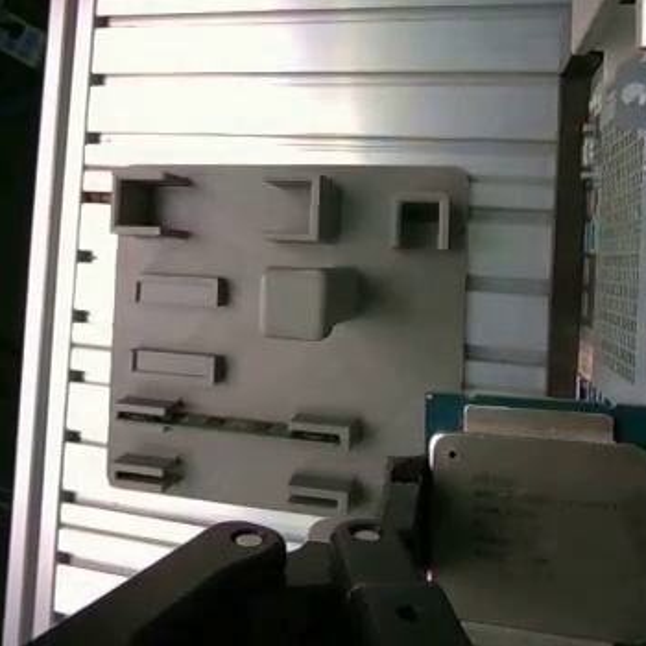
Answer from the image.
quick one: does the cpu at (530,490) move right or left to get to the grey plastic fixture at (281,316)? Left
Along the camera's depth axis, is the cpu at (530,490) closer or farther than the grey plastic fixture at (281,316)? Closer
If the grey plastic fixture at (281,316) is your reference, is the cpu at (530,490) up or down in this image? Down
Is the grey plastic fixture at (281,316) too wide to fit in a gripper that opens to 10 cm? Yes
